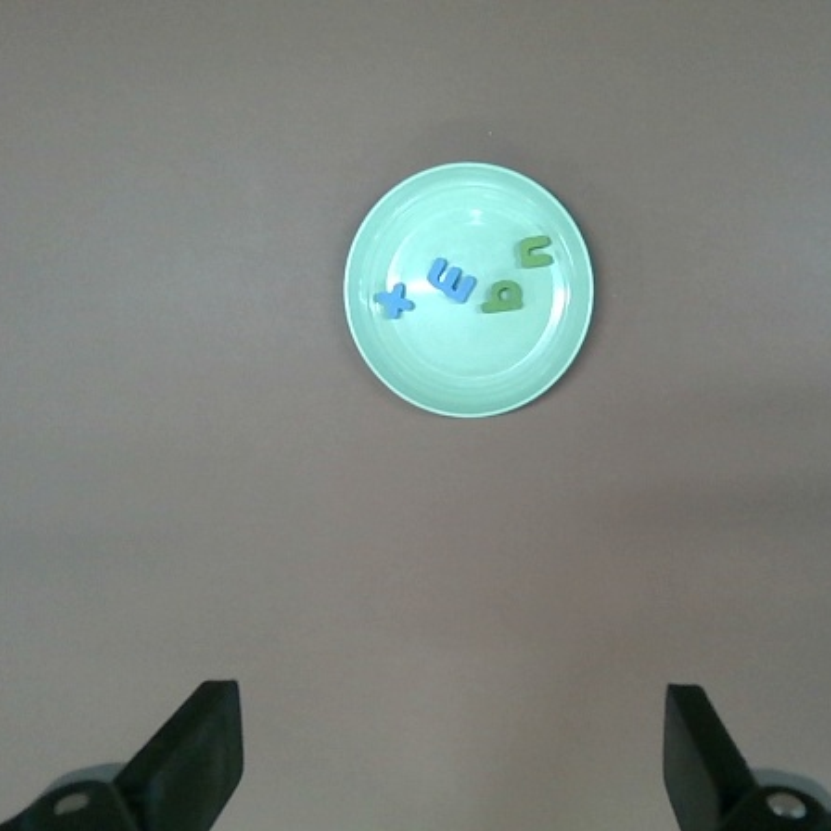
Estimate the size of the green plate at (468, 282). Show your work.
Actual size ≈ 19.9 cm
Opposite edges: (469, 164), (469, 416)
Apparent size = 416 - 164 = 252 px
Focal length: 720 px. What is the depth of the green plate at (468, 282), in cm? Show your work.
Depth = focal length * actual size / apparent size = 720 * 19.9 / 252 = 56.9 cm
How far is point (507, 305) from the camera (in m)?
0.592
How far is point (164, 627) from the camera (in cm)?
66.3
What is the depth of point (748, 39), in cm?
55.1
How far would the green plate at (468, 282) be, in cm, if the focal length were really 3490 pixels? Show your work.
Depth = focal length * actual size / apparent size = 3490 * 19.9 / 252 = 275.6 cm
